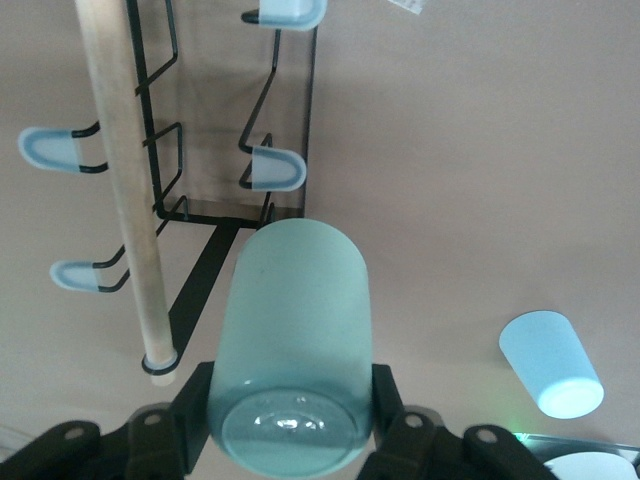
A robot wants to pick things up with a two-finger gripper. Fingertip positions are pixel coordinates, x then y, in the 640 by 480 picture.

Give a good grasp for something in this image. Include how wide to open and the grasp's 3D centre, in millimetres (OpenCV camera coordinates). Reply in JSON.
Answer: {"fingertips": [[511, 386], [598, 353]], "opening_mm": 85, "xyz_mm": [226, 126, 375]}

